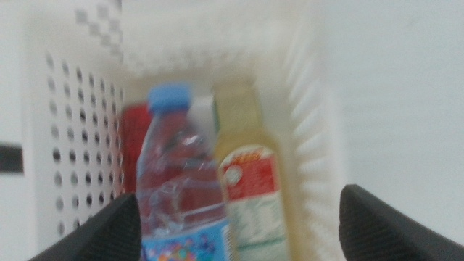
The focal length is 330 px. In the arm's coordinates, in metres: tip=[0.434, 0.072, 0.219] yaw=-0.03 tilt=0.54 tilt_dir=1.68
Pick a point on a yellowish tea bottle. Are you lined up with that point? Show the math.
Yellowish tea bottle: pixel (249, 180)
Where the gripper would land: (253, 199)
Gap right in the picture ≈ -0.001 m
Gap up in the picture ≈ 0.014 m
Picture right, in the arm's axes = (cos(yaw), sin(yaw)) = (cos(-0.03), sin(-0.03)) = (1.000, -0.030)
Picture up, in the arm's axes = (-sin(yaw), cos(yaw)) = (0.030, 1.000)
Move = gap right × picture right + gap up × picture up = -0.001 × (1.000, -0.030) + 0.014 × (0.030, 1.000) = (-0.001, 0.014) m
Goal = tip + move = (0.434, 0.072) + (-0.001, 0.014) = (0.433, 0.086) m
Length of the move = √((-0.001)² + 0.014²) = 0.014 m
Lined up (within 0.02 m)? 0.014 < 0.02, so yes
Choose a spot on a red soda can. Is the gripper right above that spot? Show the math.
Red soda can: pixel (134, 134)
Where the gripper would land: (253, 199)
Gap right in the picture ≈ -0.101 m
Gap up in the picture ≈ 0.058 m
Picture right, in the arm's axes = (cos(yaw), sin(yaw)) = (cos(-0.03), sin(-0.03)) = (1.000, -0.030)
Picture up, in the arm's axes = (-sin(yaw), cos(yaw)) = (0.030, 1.000)
Move = gap right × picture right + gap up × picture up = -0.101 × (1.000, -0.030) + 0.058 × (0.030, 1.000) = (-0.099, 0.061) m
Goal = tip + move = (0.434, 0.072) + (-0.099, 0.061) = (0.335, 0.133) m
Length of the move = √((-0.099)² + 0.061²) = 0.116 m
Lined up (within 0.02 m)? 0.116 ≥ 0.02, so no
